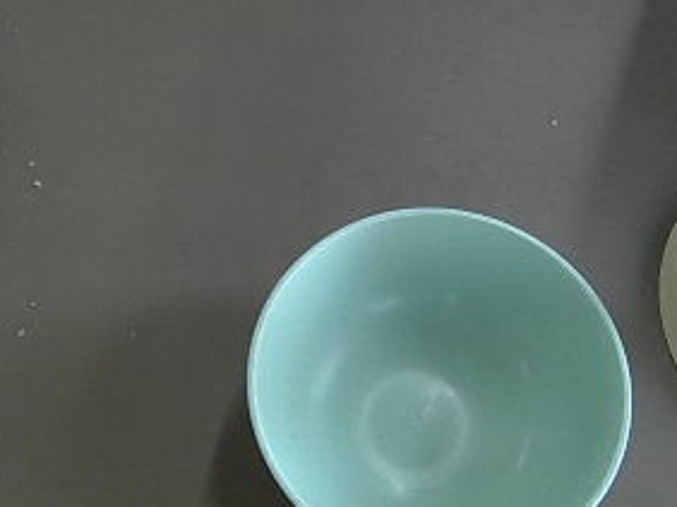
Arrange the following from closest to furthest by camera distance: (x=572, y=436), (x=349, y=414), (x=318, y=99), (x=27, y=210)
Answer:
1. (x=572, y=436)
2. (x=349, y=414)
3. (x=27, y=210)
4. (x=318, y=99)

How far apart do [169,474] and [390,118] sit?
0.606 feet

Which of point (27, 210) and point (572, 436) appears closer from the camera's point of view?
point (572, 436)

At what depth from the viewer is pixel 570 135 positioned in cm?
50.1

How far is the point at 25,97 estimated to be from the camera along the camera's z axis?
0.493 meters

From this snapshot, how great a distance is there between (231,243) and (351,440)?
0.101 metres

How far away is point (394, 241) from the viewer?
0.421 m

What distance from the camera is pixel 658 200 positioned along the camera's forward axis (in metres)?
0.491

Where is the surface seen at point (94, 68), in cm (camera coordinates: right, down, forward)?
(-11.0, -8.4, 50.1)

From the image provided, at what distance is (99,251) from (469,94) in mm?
178

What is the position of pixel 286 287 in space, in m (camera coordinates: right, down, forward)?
(-0.019, 0.012, 0.402)

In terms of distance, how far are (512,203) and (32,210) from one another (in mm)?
206

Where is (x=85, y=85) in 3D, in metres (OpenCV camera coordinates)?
(-0.114, -0.076, 0.497)

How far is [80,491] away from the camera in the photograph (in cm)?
42.5

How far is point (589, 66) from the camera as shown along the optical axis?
20.32 inches

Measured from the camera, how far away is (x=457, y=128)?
1.637ft

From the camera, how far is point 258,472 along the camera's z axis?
1.419 ft

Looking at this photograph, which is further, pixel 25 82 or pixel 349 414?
pixel 25 82

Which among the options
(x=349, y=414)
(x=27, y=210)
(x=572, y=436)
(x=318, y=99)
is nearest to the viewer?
(x=572, y=436)

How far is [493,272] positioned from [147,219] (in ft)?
0.490

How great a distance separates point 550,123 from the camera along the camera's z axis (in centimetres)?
50.3

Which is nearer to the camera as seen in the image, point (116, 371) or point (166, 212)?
point (116, 371)

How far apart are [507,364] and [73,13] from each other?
0.836ft
